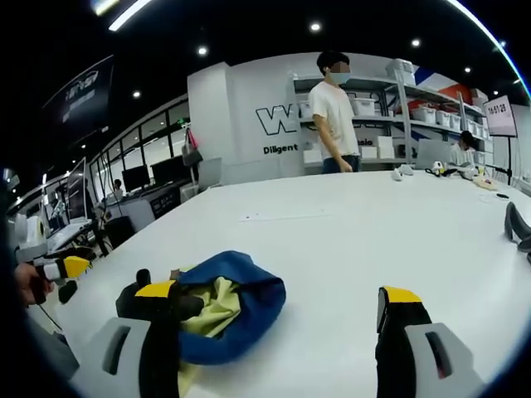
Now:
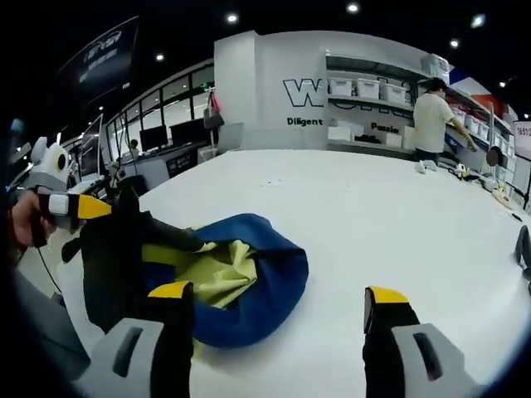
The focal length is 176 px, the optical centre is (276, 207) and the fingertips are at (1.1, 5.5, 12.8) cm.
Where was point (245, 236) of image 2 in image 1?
[227, 273]
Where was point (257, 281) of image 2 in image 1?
[241, 313]
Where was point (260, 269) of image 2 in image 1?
[243, 301]
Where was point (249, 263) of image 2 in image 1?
[233, 297]
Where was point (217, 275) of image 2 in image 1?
[205, 310]
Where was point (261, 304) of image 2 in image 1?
[245, 332]
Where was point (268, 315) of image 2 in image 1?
[251, 340]
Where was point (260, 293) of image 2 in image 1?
[243, 323]
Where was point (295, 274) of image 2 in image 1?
[273, 301]
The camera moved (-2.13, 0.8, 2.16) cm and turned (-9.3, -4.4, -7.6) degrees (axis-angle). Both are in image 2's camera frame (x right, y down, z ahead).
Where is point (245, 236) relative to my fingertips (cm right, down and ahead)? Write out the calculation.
Match in image 1: (227, 273)
Lens distortion: small
Without the rotation = (227, 273) rotated by (9.3, 4.4, 7.6) degrees = (237, 236)
Parallax in x = 237 - 245 = -8 px, too small to triangulate
Estimated depth ~ 23.1 cm
Right of the camera ~ -4.2 cm
Down from the camera ~ 3.9 cm
Offset = (right, down, depth) - fingertips = (-4.2, 3.9, 23.1) - (1.1, 5.5, 12.8) = (-5.3, -1.6, 10.3) cm
Between the fingers? no
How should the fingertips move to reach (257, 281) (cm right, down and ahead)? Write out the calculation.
Match in image 1: (241, 313)
Lens distortion: too large to triangulate
Estimated depth ~ 18.9 cm
Right of the camera ~ -2.2 cm
Down from the camera ~ 8.5 cm
Offset = (right, down, depth) - fingertips = (-2.2, 8.5, 18.9) - (1.1, 5.5, 12.8) = (-3.3, 3.0, 6.1) cm
Between the fingers? no
